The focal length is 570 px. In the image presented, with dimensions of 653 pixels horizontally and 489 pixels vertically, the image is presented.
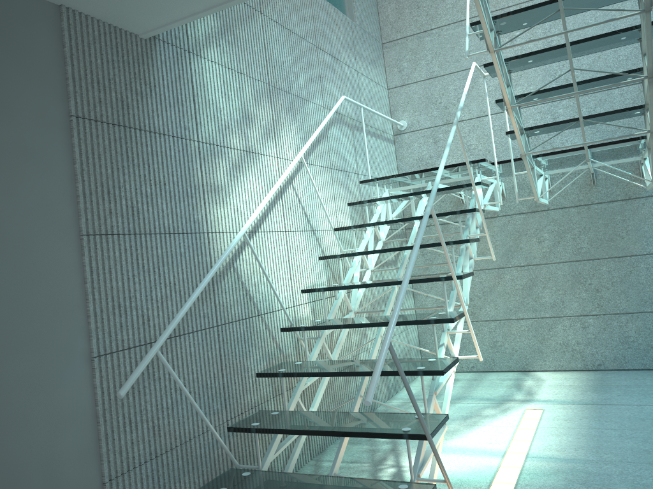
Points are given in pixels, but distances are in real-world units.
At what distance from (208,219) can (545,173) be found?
2551 millimetres

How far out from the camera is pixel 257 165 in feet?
9.42

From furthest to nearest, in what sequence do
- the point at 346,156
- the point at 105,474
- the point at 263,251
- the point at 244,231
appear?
the point at 346,156
the point at 263,251
the point at 244,231
the point at 105,474

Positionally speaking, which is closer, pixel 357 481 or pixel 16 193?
pixel 16 193

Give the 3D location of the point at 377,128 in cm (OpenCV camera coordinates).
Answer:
(40, -77, 450)

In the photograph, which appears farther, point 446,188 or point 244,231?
point 446,188

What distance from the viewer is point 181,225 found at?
2.31 m

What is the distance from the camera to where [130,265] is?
2.03 metres

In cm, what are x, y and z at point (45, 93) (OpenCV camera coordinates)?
(-91, -42, 183)

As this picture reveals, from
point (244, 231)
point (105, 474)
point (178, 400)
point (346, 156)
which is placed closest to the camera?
point (105, 474)

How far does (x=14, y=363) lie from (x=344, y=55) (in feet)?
10.3

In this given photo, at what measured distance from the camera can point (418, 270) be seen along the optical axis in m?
4.73

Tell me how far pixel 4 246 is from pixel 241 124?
4.52 feet

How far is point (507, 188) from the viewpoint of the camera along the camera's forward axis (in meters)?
4.41

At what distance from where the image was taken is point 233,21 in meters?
2.85

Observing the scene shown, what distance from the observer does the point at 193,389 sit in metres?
2.25

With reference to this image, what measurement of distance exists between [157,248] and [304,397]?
1278 mm

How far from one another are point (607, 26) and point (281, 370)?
3467mm

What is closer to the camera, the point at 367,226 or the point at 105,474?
the point at 105,474

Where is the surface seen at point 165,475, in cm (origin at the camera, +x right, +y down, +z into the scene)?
(-58, 91, 205)

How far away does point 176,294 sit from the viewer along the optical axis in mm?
2227

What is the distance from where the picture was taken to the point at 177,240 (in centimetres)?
227

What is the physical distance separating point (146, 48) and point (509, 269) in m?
3.21
